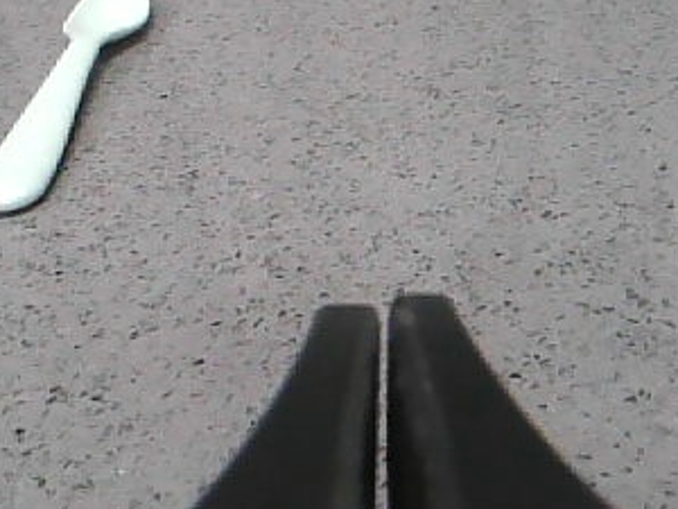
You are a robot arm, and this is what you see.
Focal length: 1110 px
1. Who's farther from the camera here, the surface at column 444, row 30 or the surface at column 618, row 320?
the surface at column 444, row 30
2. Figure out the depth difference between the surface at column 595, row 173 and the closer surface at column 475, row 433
~23.5 centimetres
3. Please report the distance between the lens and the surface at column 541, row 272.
~29.3 centimetres
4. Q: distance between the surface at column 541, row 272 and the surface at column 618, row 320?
~2.6 centimetres
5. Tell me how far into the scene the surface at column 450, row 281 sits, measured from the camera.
~29.3 centimetres
